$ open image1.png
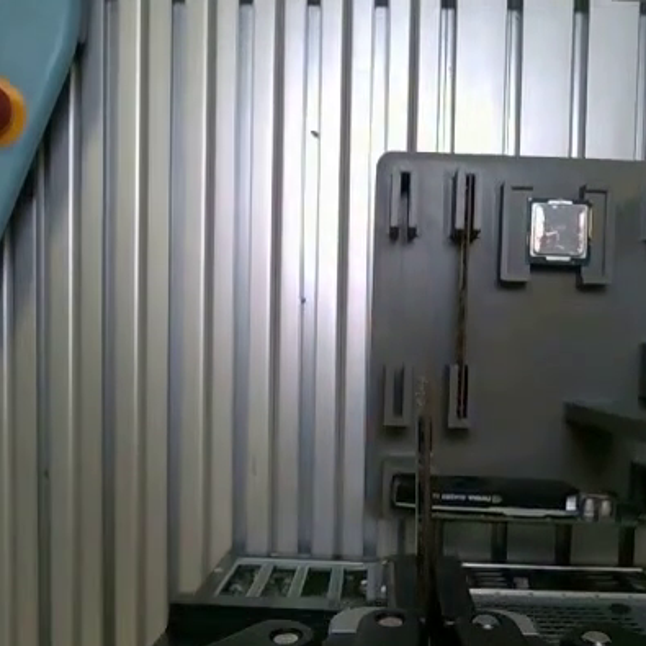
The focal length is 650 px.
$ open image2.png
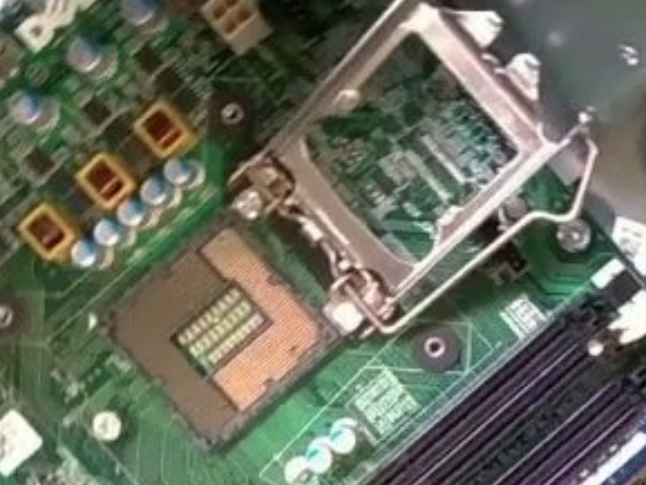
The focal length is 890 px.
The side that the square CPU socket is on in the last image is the left.
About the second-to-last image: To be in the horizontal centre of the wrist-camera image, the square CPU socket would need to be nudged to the left.
